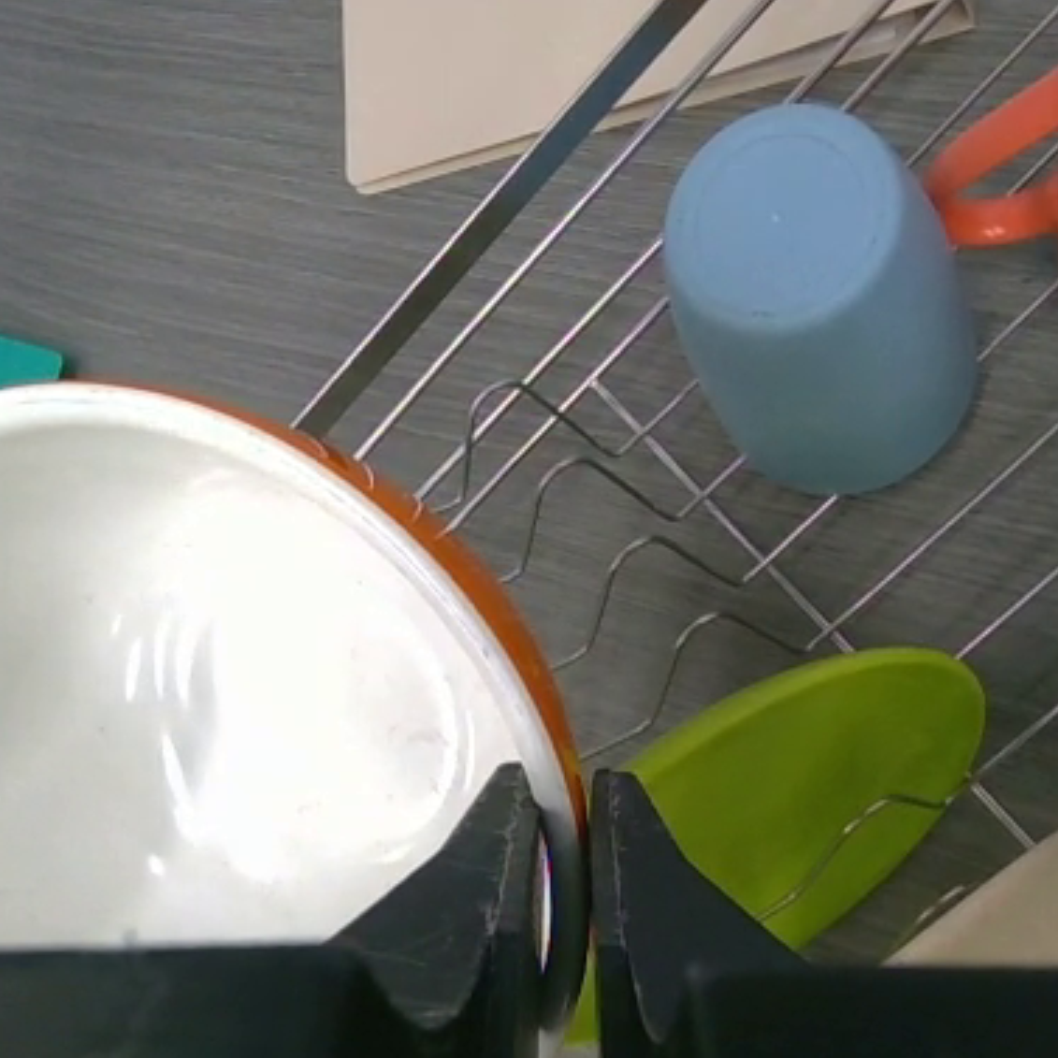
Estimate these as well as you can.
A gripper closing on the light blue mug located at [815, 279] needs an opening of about 2.5 inches.
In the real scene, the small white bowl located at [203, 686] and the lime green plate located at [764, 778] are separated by 5.1 inches, point to point.
